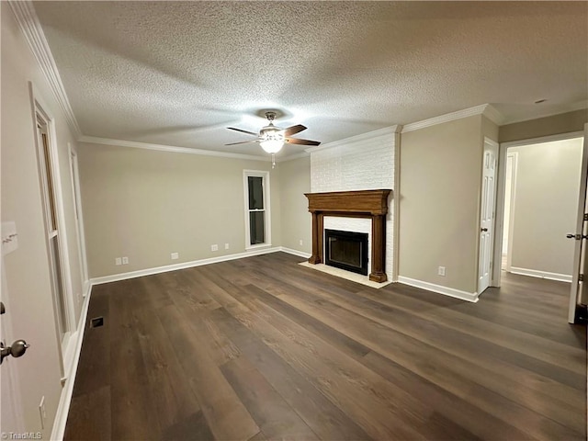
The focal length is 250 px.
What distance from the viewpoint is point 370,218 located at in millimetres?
4207

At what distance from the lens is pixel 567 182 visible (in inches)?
148

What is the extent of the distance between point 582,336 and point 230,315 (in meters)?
3.56

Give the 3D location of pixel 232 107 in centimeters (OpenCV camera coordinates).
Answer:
(-69, -128, 280)

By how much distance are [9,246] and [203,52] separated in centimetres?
162

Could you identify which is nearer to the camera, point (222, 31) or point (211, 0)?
point (211, 0)

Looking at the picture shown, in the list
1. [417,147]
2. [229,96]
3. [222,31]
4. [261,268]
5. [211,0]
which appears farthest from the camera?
[261,268]

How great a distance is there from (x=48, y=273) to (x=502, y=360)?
3.45 metres

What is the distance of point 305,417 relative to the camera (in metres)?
1.57

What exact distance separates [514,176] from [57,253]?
633 cm

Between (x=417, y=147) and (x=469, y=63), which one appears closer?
(x=469, y=63)

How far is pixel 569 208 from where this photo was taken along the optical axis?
3.77 metres

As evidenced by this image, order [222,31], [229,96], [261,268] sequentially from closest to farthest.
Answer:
[222,31]
[229,96]
[261,268]

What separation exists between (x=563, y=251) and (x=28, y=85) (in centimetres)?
639

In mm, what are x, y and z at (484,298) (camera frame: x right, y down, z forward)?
(2532, 1031, 3297)

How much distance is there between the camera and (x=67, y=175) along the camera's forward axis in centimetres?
273

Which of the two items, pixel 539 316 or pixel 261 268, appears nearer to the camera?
pixel 539 316

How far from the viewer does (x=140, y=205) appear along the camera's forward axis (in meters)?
4.44

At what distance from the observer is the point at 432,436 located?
1424mm

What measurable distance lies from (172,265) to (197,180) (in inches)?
69.5

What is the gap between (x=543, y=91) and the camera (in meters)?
2.48

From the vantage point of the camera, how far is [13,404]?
91 cm

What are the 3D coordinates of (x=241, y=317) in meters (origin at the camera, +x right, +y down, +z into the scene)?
(-0.62, 1.13, 2.90)
